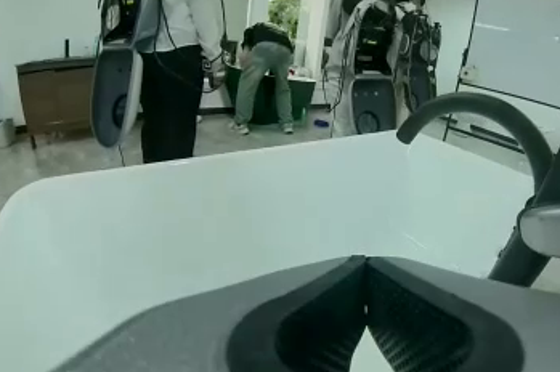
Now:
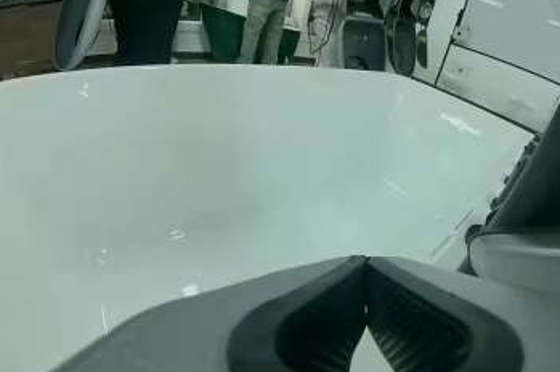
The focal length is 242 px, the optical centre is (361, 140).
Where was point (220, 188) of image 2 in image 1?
[253, 256]
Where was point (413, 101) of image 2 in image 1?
[424, 156]
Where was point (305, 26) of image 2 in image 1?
[319, 74]
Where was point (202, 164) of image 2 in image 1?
[237, 237]
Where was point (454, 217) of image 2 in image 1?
[472, 264]
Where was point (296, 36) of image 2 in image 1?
[311, 86]
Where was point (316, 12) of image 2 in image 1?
[328, 72]
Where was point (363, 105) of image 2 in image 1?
[378, 165]
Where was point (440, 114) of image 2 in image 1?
[451, 167]
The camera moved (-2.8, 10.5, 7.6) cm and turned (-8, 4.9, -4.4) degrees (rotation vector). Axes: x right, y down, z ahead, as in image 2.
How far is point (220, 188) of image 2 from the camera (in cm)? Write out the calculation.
In image 1: (253, 256)
Lens distortion: too large to triangulate
Depth by eye ≈ 61.9 cm
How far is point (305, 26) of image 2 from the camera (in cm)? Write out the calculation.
In image 1: (319, 74)
Lens distortion: too large to triangulate
Depth by eye ≈ 324.1 cm
